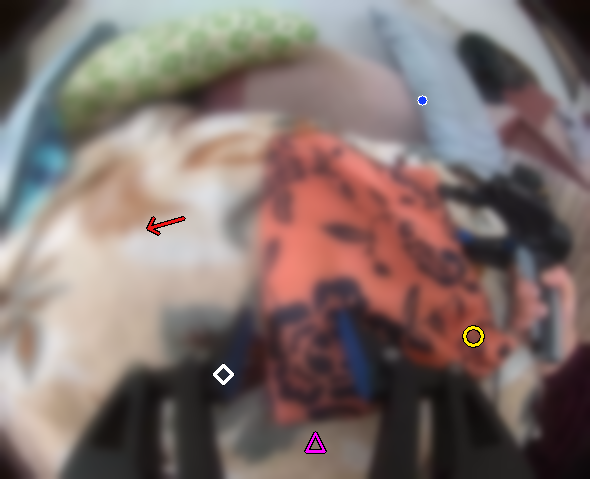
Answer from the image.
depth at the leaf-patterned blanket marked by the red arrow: 181 millimetres
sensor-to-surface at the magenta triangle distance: 105 millimetres
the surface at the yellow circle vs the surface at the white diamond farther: the surface at the yellow circle
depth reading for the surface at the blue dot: 386 millimetres
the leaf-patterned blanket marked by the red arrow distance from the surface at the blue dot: 604 millimetres
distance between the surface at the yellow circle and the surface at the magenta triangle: 137 millimetres
